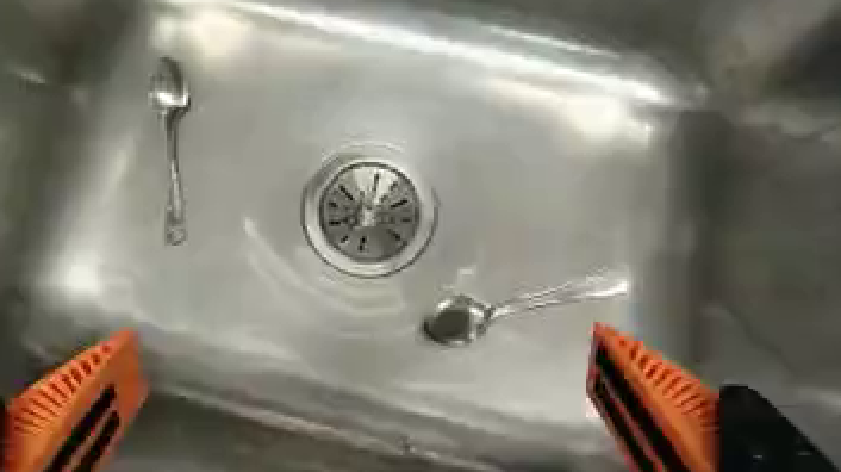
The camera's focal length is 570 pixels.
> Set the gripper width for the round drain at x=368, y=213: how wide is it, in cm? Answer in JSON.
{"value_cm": 10.9}
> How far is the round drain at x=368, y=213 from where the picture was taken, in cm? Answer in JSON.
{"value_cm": 48.1}
